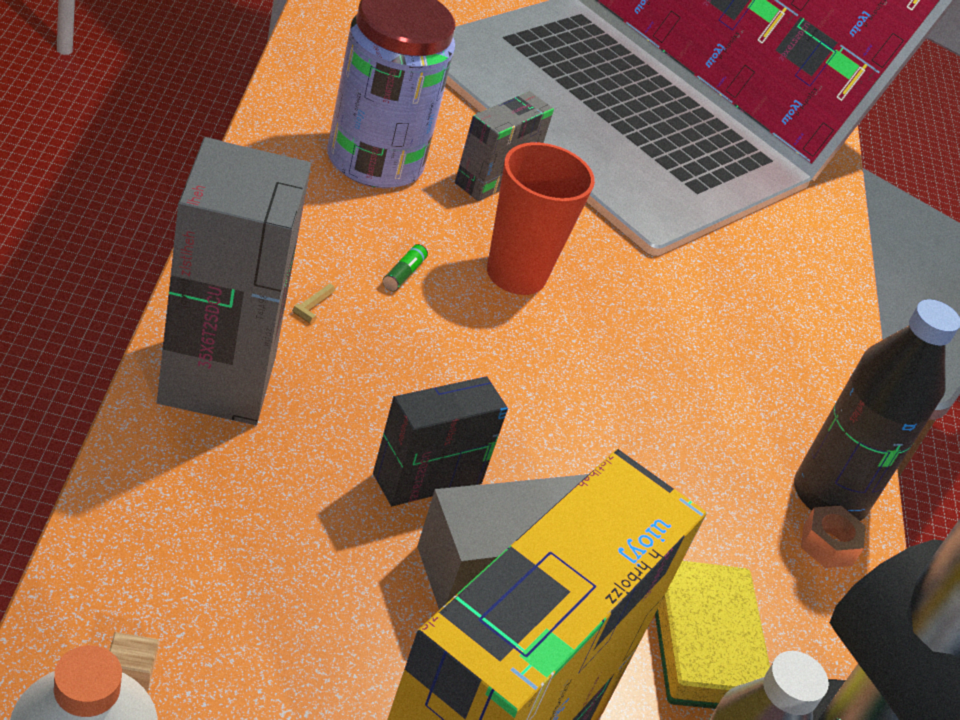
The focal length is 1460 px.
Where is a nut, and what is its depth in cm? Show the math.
Position in the image: (840, 529)
Edges: (807, 519), (859, 554)
Span in pixels = √((859 − 807)² + (554 − 519)²) = 63 px
Real span ≈ 4.3 cm
Depth = focal length × real span / span in pixels = 1460 × 4.3 / 63 = 99.7 cm
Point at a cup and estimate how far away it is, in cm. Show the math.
Position in the image: (535, 216)
Edges: (494, 282), (561, 147)
Span in pixels = √((561 − 494)² + (282 − 147)²) = 151 px
Real span ≈ 11.8 cm
Depth = focal length × real span / span in pixels = 1460 × 11.8 / 151 = 114.1 cm
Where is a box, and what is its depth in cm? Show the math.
Position in the image: (230, 279)
Edges: (171, 270), (287, 291)
Span in pixels = √((287 − 171)² + (291 − 270)²) = 118 px
Real span ≈ 7.3 cm
Depth = focal length × real span / span in pixels = 1460 × 7.3 / 118 = 90.3 cm
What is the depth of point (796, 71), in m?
1.37
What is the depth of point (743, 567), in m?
1.01
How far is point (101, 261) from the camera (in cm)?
232.2
